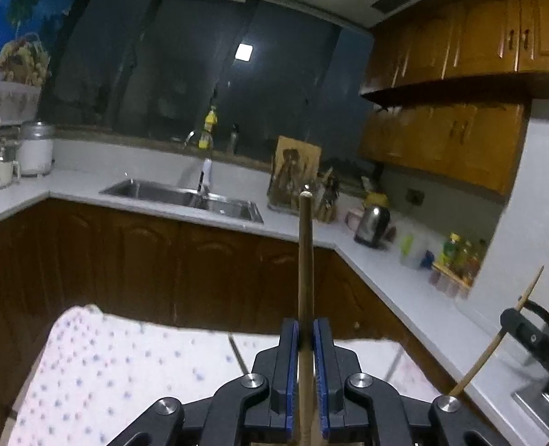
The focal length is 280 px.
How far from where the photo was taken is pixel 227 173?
1.69 metres

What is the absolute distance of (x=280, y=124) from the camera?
1.83 meters

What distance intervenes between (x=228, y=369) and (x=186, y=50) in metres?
1.91

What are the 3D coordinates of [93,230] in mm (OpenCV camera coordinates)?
(-836, 10, 1099)

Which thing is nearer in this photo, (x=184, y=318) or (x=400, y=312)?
(x=400, y=312)

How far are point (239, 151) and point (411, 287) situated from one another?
133.8 centimetres

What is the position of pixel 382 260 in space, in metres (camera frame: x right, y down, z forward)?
(0.508, 0.171, 1.255)

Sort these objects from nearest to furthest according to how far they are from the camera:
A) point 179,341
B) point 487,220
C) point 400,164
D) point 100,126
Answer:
point 179,341, point 487,220, point 400,164, point 100,126

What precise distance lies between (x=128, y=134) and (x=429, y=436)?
2019mm

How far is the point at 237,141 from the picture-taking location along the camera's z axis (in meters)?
1.75

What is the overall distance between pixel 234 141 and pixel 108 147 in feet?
2.69

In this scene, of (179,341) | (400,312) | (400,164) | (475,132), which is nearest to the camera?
(179,341)

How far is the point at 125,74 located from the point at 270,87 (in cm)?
103.3

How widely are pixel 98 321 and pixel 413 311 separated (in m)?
0.85

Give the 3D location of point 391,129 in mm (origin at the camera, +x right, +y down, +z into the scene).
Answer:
(680, -581, 1525)

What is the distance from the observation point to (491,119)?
805 millimetres

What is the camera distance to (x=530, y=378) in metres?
0.46

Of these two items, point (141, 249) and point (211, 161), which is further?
point (211, 161)

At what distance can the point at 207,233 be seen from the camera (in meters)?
1.21

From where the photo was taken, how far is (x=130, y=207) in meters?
1.11

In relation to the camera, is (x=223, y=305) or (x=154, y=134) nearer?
(x=223, y=305)

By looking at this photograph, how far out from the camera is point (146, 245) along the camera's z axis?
1171 mm

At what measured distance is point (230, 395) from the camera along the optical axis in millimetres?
67
